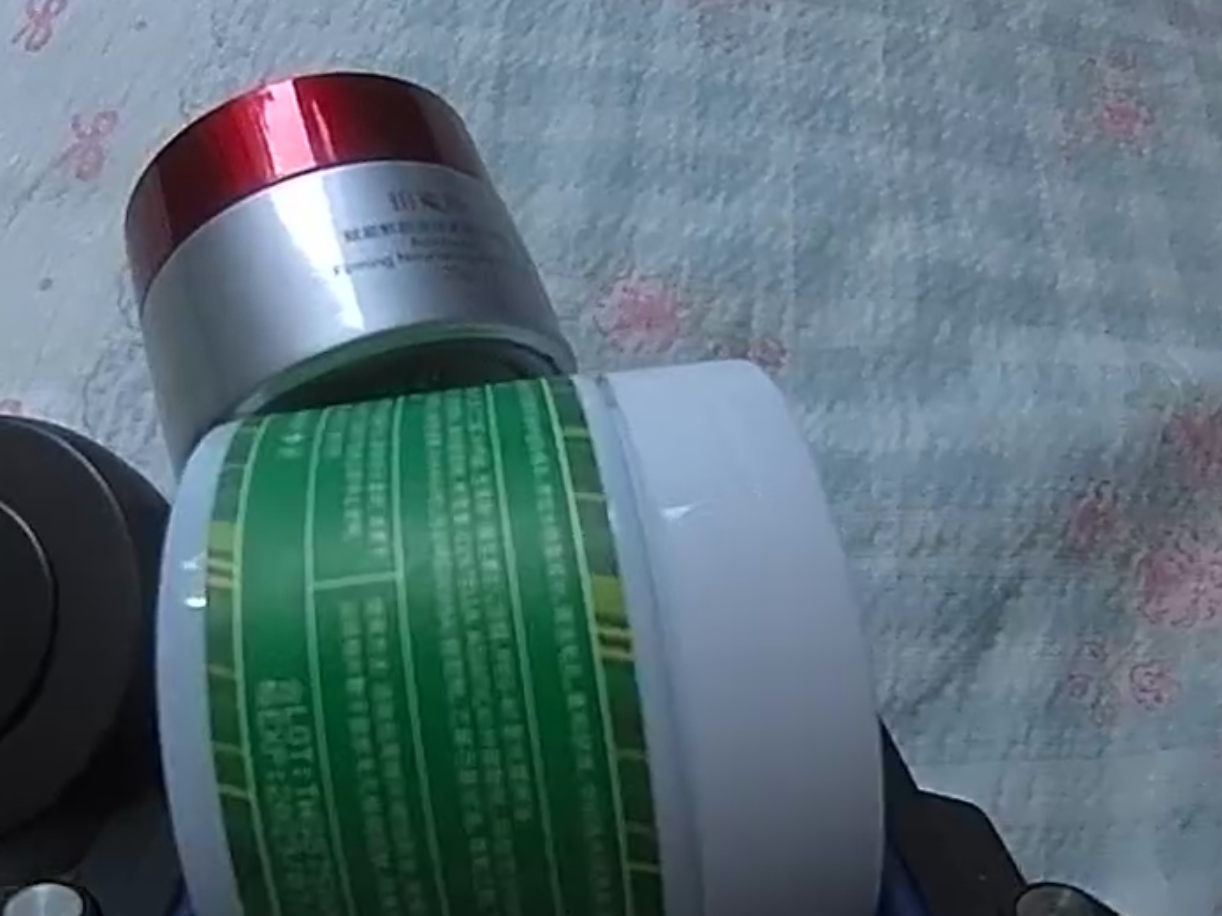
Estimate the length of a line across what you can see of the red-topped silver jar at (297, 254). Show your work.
Physical size ≈ 4.6 cm
Endpoints: (138, 292), (503, 207)
Apparent size = √((503 − 138)² + (292 − 207)²) = 375 px
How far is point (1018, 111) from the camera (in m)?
0.185
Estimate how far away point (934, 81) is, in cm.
18.8
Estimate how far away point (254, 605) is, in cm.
8.1
